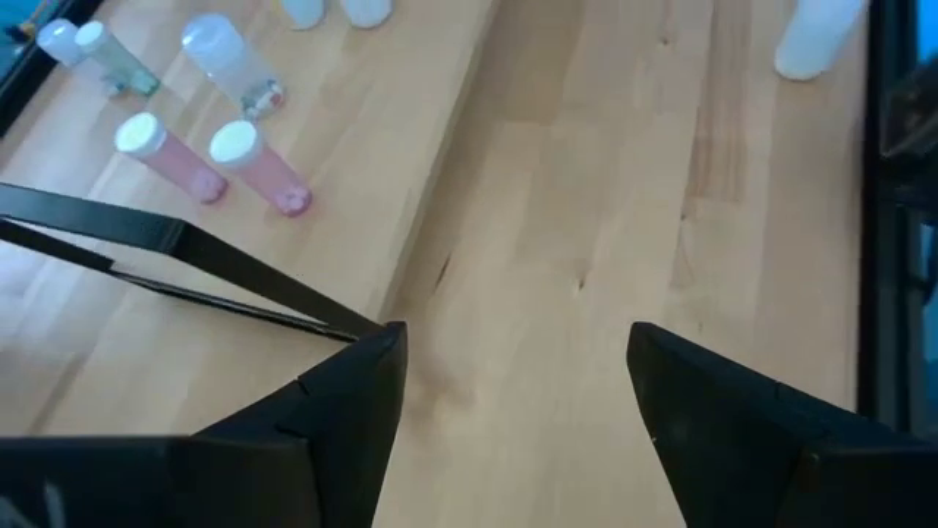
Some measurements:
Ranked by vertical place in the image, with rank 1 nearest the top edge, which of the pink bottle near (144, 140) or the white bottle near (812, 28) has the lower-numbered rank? The white bottle
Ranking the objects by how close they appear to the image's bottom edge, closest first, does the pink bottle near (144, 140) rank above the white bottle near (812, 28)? Yes
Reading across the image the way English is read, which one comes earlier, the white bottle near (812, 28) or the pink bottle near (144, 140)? The pink bottle
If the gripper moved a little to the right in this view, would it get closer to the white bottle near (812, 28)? Yes
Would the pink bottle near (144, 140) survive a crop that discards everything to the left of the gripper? No
